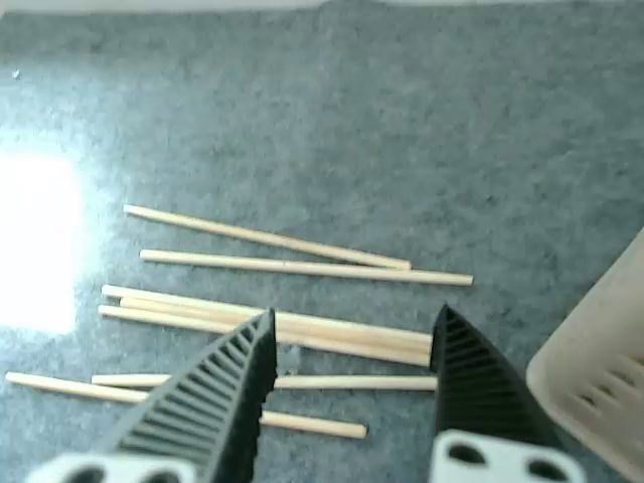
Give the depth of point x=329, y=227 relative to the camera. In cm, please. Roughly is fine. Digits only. 27
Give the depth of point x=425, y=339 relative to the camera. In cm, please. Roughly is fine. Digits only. 22
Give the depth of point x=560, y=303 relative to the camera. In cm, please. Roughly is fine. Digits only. 23
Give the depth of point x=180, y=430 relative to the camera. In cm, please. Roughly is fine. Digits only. 8
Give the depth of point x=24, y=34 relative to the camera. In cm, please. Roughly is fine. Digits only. 46
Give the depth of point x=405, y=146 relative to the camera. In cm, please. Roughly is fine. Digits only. 30
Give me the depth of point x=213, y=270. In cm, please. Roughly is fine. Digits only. 26
